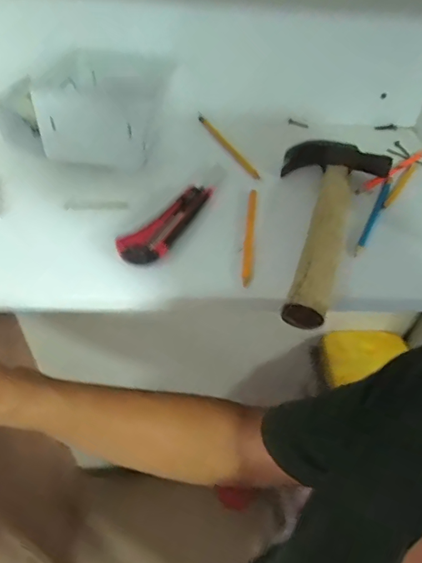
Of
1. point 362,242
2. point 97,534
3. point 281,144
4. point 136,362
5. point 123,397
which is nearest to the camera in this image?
point 123,397

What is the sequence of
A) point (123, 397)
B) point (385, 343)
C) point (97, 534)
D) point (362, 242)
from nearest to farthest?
point (123, 397) < point (362, 242) < point (385, 343) < point (97, 534)

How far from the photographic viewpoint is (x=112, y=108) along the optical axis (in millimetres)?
561

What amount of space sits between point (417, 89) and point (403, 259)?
267 millimetres

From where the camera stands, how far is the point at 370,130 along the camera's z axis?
0.627 meters

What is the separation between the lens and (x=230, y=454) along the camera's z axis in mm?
434

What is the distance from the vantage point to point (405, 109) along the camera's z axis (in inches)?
24.50

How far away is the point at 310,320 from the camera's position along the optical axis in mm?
379

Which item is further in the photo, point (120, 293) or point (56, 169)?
point (56, 169)

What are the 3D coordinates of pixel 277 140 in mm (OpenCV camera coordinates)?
(100, -213, 671)

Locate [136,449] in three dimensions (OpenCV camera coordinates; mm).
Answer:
(-69, 156, 414)

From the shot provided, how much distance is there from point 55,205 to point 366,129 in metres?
0.431

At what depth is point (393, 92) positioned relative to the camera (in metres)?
0.591

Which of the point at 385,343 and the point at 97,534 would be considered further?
the point at 97,534

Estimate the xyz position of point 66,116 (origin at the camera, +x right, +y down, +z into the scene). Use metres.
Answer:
(-0.177, -0.202, 0.543)

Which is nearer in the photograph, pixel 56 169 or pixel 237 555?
pixel 56 169

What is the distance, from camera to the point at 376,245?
462mm

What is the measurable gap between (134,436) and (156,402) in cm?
3.7

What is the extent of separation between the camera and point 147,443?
0.415 metres

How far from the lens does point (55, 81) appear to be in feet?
1.728

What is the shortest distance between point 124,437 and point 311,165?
377mm

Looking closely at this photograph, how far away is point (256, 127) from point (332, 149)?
17.2cm

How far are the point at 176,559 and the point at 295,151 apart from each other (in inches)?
64.91
